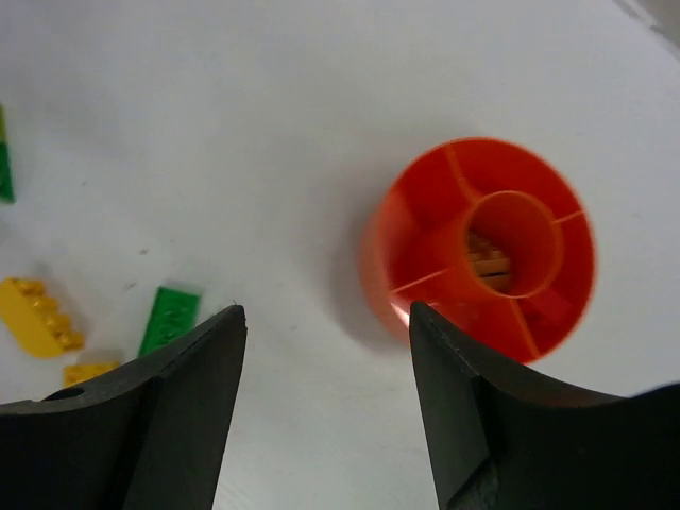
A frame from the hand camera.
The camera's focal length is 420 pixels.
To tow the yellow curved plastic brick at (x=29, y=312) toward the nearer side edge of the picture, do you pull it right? No
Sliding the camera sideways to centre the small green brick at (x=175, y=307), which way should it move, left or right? Left
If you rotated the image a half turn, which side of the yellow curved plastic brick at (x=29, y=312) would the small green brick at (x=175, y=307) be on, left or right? Left
